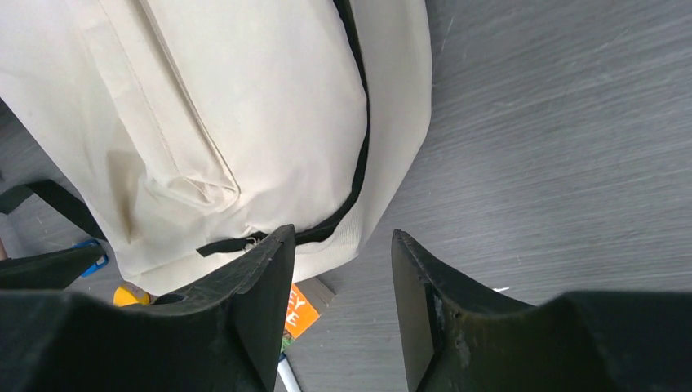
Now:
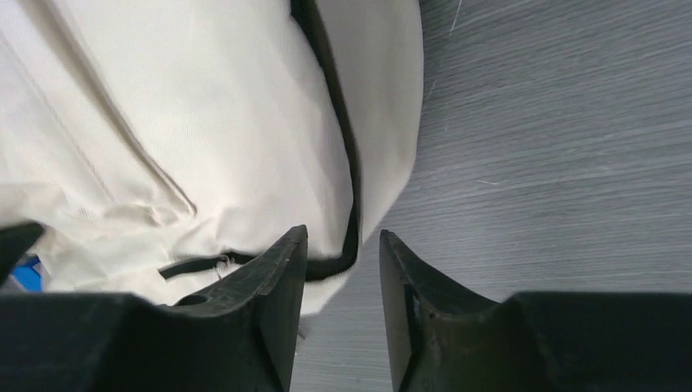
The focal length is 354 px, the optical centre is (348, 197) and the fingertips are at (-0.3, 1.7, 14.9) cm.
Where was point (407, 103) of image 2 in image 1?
[419, 42]
